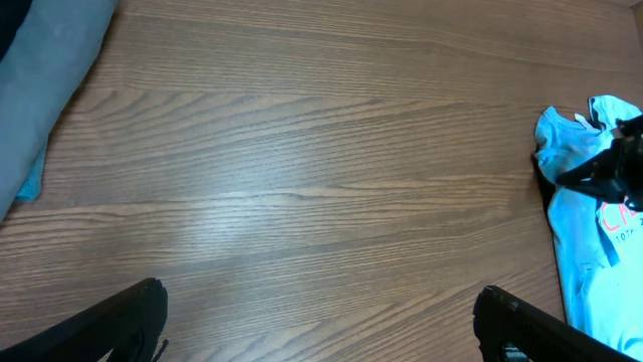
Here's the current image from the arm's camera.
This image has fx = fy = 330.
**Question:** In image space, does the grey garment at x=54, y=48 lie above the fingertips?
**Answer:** Yes

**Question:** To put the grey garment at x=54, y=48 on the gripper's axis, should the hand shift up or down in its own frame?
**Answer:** up

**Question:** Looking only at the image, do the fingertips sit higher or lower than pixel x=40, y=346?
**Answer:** Higher

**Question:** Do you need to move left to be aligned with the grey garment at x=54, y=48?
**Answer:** Yes

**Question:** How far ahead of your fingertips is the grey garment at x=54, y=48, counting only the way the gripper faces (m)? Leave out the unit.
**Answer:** 0.225

